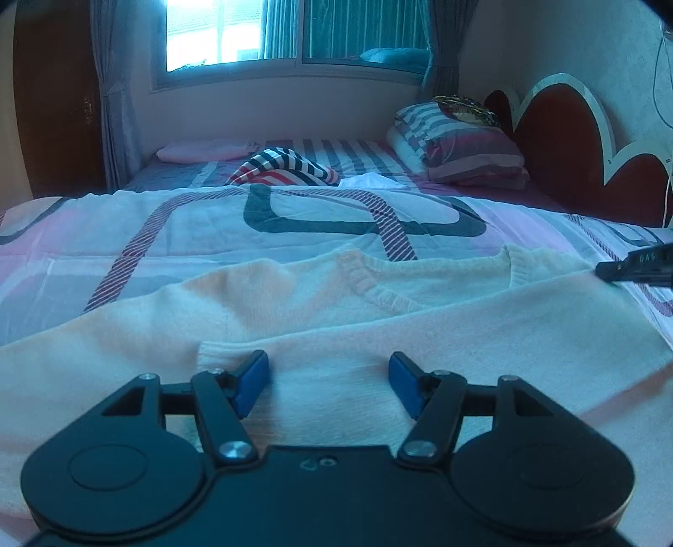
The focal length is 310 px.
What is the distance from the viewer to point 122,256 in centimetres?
22.8

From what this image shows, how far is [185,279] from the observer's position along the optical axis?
21.1 cm

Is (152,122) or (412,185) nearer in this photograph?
(412,185)

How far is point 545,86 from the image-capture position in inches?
38.30

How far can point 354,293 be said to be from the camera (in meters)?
0.200

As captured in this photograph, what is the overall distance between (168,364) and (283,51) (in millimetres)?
1902

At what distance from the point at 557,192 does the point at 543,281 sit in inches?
49.63

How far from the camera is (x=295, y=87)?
144.6 centimetres

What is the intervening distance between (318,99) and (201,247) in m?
1.605

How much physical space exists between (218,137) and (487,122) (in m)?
1.388

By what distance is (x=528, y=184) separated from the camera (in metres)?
1.196

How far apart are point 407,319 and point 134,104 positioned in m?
1.939

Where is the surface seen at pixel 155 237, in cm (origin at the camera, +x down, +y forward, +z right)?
(-4.5, 25.4, -16.1)

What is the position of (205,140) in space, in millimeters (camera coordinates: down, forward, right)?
(-795, 1479, -680)

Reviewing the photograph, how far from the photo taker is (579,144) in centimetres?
88.2

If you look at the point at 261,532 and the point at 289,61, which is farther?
the point at 289,61

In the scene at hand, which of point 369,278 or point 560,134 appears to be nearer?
point 369,278

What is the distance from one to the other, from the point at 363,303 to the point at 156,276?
155mm

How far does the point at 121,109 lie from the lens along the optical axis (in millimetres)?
1229

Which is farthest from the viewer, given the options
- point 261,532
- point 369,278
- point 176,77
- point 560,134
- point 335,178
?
point 176,77

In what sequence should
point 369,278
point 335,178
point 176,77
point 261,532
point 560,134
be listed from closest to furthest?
point 261,532 < point 369,278 < point 335,178 < point 560,134 < point 176,77

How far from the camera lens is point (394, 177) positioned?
3.816 ft

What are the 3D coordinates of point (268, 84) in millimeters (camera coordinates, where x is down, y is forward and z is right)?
(-1091, 1414, -330)
